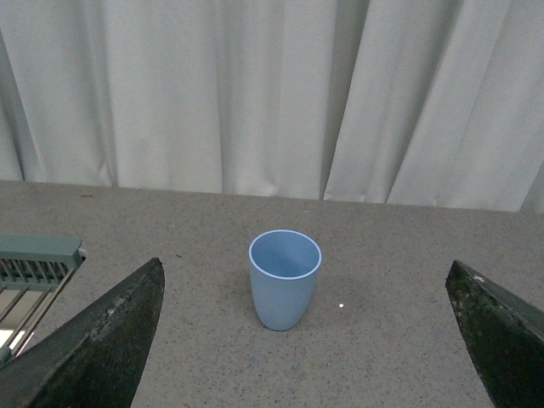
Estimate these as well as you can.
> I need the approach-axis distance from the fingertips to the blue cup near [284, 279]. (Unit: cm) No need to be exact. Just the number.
18
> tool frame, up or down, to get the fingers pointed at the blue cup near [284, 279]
down
